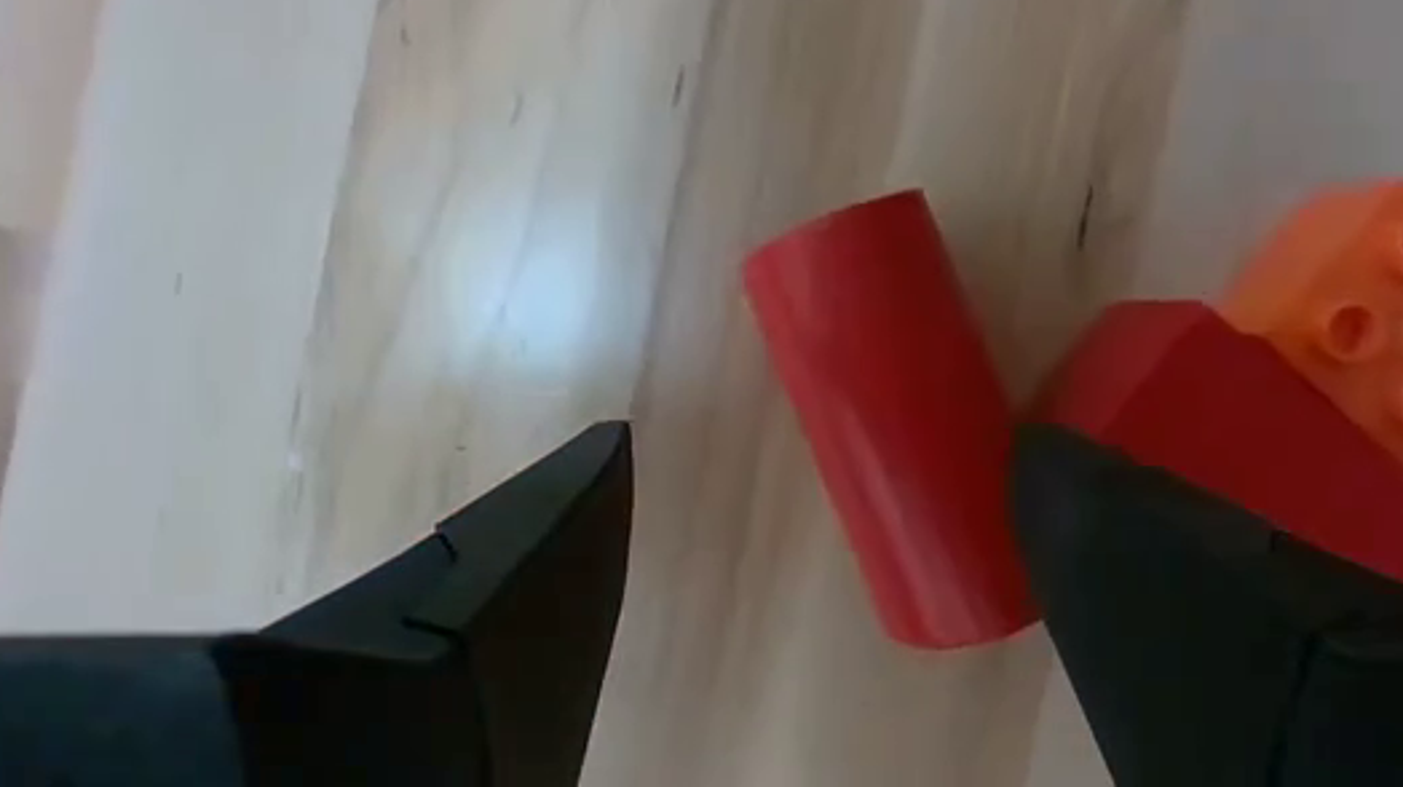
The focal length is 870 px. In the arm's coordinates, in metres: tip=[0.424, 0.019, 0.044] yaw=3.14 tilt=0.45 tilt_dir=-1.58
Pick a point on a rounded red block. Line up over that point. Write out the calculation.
Rounded red block: pixel (892, 453)
Going straight down, the gripper lands at: (809, 457)
Error right in the picture ≈ 0.011 m
Error up in the picture ≈ 0.001 m
Picture right, in the arm's axes = (cos(yaw), sin(yaw)) = (cos(3.14), sin(3.14)) = (-1.000, 0.002)
Picture up, in the arm's axes = (-sin(yaw), cos(yaw)) = (-0.002, -1.000)
Move = error right × picture right + error up × picture up = 0.011 × (-1.000, 0.002) + 0.001 × (-0.002, -1.000) = (-0.011, -0.001) m
Goal = tip + move = (0.424, 0.019) + (-0.011, -0.001) = (0.413, 0.018) m
Length of the move = √((-0.011)² + (-0.001)²) = 0.011 m
Lined up already (within 0.02 m)? 0.011 < 0.02, so yes
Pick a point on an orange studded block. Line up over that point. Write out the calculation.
Orange studded block: pixel (1388, 319)
Going straight down, the gripper lands at: (809, 457)
Error right in the picture ≈ 0.084 m
Error up in the picture ≈ 0.020 m
Picture right, in the arm's axes = (cos(yaw), sin(yaw)) = (cos(3.14), sin(3.14)) = (-1.000, 0.002)
Picture up, in the arm's axes = (-sin(yaw), cos(yaw)) = (-0.002, -1.000)
Move = error right × picture right + error up × picture up = 0.084 × (-1.000, 0.002) + 0.020 × (-0.002, -1.000) = (-0.084, -0.020) m
Goal = tip + move = (0.424, 0.019) + (-0.084, -0.020) = (0.340, -0.001) m
Length of the move = √((-0.084)² + (-0.020)²) = 0.086 m
Lined up already (within 0.02 m)? 0.086 ≥ 0.02, so no
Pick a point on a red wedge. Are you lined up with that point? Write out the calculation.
Red wedge: pixel (1267, 480)
Going straight down, the gripper lands at: (809, 457)
Error right in the picture ≈ 0.061 m
Error up in the picture ≈ -0.003 m
Picture right, in the arm's axes = (cos(yaw), sin(yaw)) = (cos(3.14), sin(3.14)) = (-1.000, 0.002)
Picture up, in the arm's axes = (-sin(yaw), cos(yaw)) = (-0.002, -1.000)
Move = error right × picture right + error up × picture up = 0.061 × (-1.000, 0.002) + (-0.003) × (-0.002, -1.000) = (-0.061, 0.003) m
Goal = tip + move = (0.424, 0.019) + (-0.061, 0.003) = (0.363, 0.022) m
Length of the move = √((-0.061)² + 0.003²) = 0.061 m
Lined up (within 0.02 m)? 0.061 ≥ 0.02, so no
